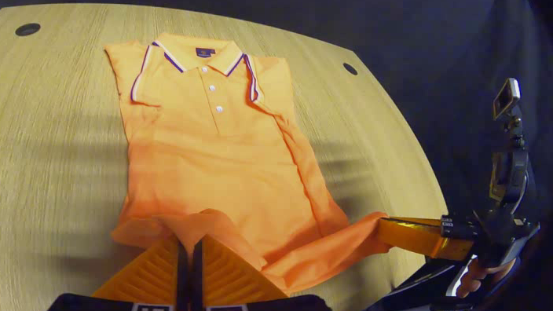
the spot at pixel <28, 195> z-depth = 161 mm
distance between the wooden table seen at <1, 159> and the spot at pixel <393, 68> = 1245 mm
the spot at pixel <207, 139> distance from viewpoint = 323 mm
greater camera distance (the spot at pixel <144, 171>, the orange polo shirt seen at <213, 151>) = the orange polo shirt seen at <213, 151>
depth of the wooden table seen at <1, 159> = 153 mm
